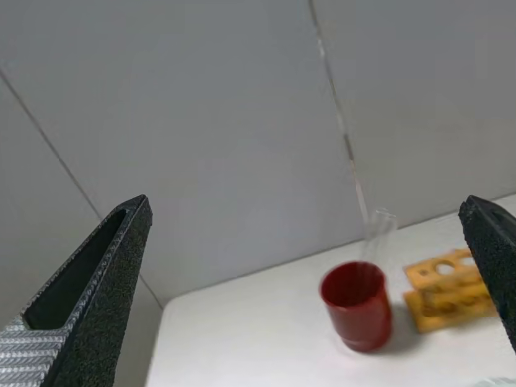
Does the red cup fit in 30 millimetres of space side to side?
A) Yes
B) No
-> B
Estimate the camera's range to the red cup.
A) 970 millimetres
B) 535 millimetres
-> B
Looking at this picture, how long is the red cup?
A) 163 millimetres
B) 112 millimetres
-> B
